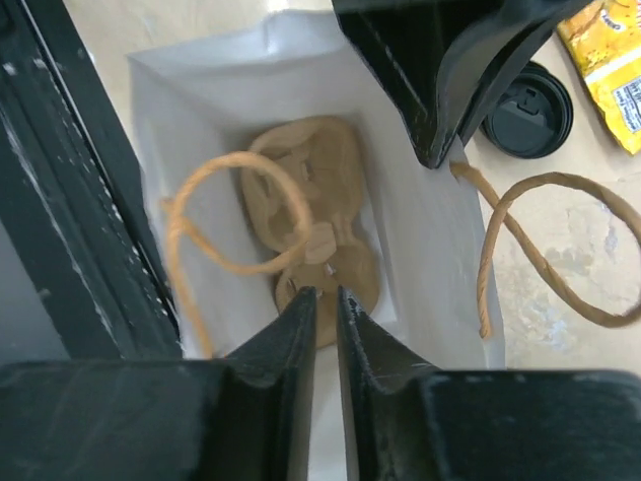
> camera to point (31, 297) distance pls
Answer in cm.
Around 42.1 cm.
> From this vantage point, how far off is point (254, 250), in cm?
The camera is 32.5 cm from point (254, 250).
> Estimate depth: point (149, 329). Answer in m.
The camera is 0.428 m from point (149, 329).
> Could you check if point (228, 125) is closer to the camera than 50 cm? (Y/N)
Y
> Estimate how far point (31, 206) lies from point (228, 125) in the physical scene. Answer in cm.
Somewhere around 26.9 cm.
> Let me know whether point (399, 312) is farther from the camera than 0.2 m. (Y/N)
Y
